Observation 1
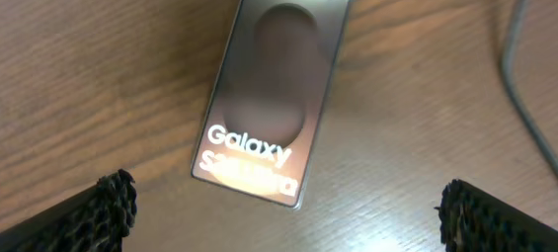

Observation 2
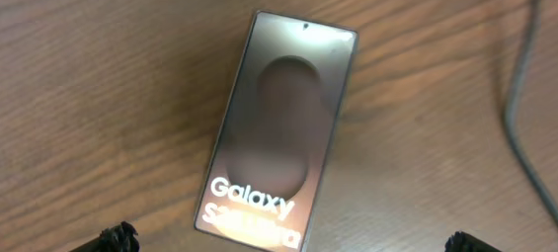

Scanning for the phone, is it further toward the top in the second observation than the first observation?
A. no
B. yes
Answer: A
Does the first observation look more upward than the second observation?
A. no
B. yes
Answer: A
